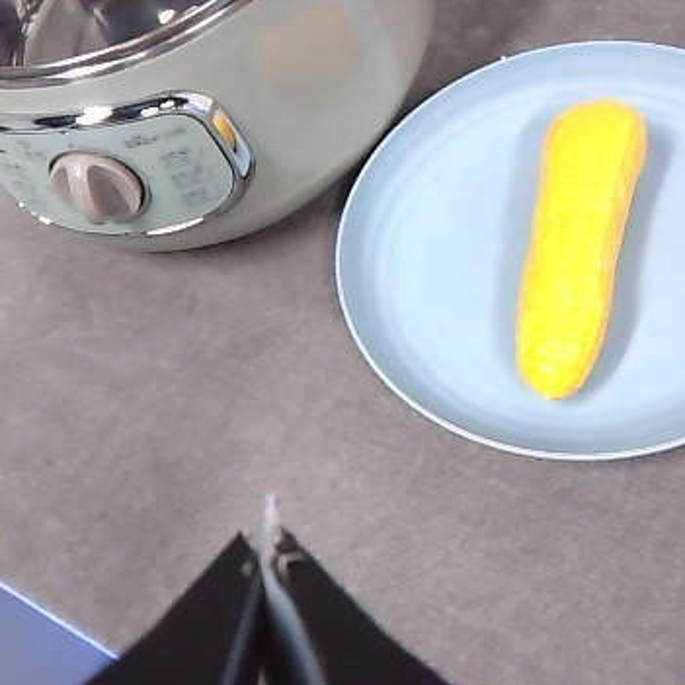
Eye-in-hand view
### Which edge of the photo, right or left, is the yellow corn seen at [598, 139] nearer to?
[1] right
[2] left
1

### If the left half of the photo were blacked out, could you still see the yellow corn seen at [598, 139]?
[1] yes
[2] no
1

